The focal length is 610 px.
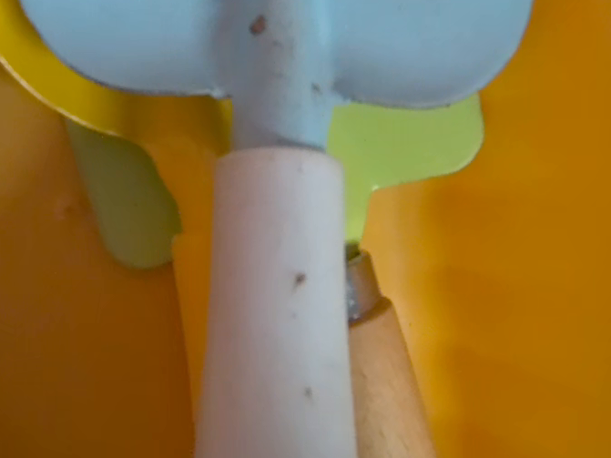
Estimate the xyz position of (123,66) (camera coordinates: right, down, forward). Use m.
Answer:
(-0.026, -0.021, 0.083)

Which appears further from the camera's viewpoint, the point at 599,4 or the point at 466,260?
the point at 466,260

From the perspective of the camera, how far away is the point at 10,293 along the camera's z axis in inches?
3.87

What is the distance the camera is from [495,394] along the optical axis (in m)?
0.12

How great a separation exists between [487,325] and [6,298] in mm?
82

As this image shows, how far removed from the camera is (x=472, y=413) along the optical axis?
0.12 meters

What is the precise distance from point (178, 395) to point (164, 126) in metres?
0.05

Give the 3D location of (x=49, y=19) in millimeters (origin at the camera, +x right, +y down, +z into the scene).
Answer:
(-35, -27, 79)

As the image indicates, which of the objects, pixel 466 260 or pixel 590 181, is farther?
pixel 466 260

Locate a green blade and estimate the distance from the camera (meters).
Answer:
[414, 140], 0.105 meters

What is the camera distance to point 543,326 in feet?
0.34

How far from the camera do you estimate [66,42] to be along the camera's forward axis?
8.0 cm

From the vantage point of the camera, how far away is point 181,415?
0.11 meters

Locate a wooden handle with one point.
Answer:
(395, 411)

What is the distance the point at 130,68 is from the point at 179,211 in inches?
0.99

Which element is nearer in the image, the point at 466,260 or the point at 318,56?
the point at 318,56

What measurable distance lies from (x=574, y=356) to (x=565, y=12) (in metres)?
0.05

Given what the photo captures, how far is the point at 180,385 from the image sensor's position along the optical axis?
0.368 ft

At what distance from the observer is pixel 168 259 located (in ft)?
0.34
